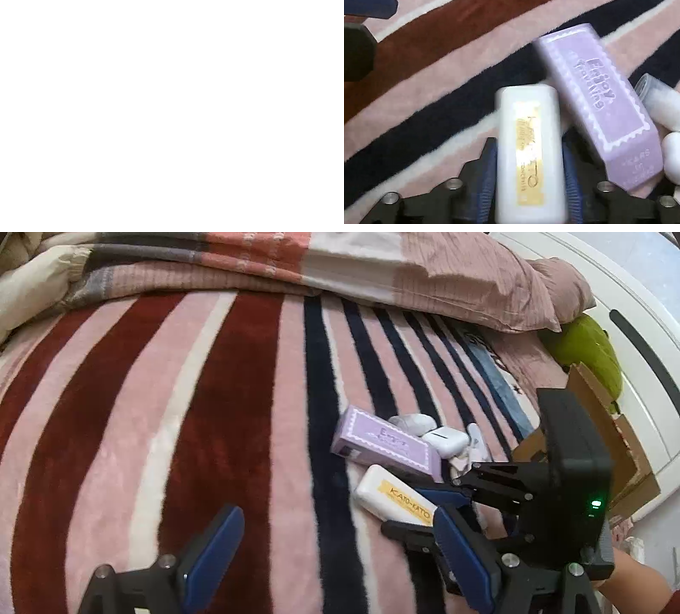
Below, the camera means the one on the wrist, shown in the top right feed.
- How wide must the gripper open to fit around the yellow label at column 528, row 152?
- Approx. 13 mm.
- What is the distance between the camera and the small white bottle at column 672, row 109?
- Approx. 114 mm.
